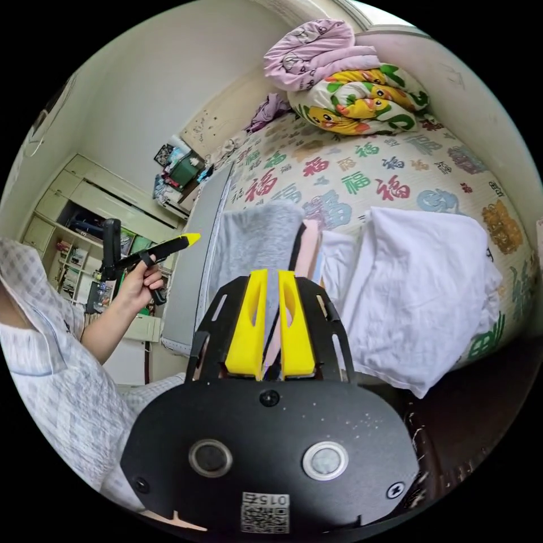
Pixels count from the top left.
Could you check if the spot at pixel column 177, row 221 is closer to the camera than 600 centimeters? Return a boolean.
True
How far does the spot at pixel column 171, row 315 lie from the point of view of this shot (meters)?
1.011 meters
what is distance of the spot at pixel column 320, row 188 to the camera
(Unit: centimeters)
59.2 centimeters
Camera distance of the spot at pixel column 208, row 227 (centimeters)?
112.8 centimeters
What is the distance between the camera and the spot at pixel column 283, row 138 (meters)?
0.981 meters
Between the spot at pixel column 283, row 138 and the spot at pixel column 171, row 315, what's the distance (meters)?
1.606 meters
